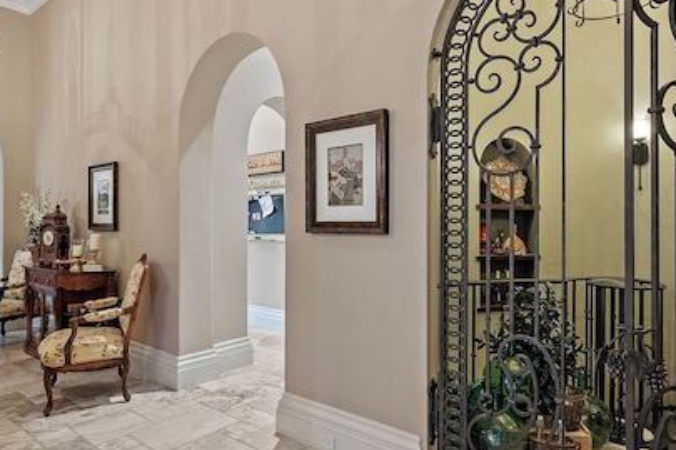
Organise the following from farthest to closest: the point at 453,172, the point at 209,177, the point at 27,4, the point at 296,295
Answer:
the point at 27,4 → the point at 209,177 → the point at 296,295 → the point at 453,172

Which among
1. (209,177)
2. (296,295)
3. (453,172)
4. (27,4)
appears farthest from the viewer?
(27,4)

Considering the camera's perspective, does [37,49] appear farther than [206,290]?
Yes

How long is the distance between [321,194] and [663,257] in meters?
3.22

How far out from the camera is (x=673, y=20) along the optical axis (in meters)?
1.63

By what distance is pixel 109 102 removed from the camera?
15.5ft

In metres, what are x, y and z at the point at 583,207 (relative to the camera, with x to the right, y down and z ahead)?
(2.32, -0.17, 4.65)

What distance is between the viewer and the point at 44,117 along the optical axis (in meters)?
5.82

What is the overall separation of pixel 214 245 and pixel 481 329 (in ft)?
8.05

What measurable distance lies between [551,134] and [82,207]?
4.77 meters

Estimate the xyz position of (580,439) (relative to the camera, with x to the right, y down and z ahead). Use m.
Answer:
(1.28, 1.14, 2.61)

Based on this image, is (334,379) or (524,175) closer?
(334,379)

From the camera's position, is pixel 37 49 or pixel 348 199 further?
pixel 37 49

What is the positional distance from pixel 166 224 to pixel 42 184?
281cm

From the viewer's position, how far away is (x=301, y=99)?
3.05 meters

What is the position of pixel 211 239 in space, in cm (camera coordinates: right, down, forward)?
(-111, 12, 428)

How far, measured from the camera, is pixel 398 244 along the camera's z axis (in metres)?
2.60

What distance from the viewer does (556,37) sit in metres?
4.69

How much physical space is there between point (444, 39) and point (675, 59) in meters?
2.89

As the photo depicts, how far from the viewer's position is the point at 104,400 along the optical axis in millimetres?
3712

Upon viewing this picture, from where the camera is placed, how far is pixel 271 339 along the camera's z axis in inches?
225

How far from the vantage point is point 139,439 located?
10.0ft

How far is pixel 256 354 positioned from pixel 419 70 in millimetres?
3566
